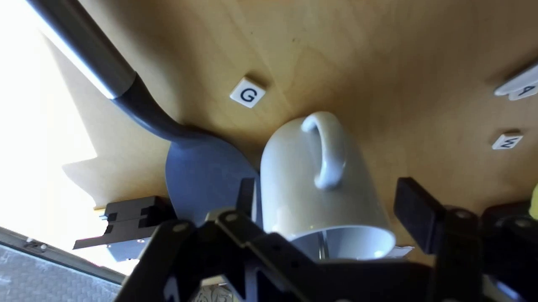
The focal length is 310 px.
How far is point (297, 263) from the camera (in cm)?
8.7
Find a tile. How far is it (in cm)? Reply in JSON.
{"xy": [248, 92], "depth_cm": 20.4}
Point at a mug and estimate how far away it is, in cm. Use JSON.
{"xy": [290, 184], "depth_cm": 19.0}
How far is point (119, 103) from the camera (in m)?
0.171
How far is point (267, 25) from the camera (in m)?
0.171
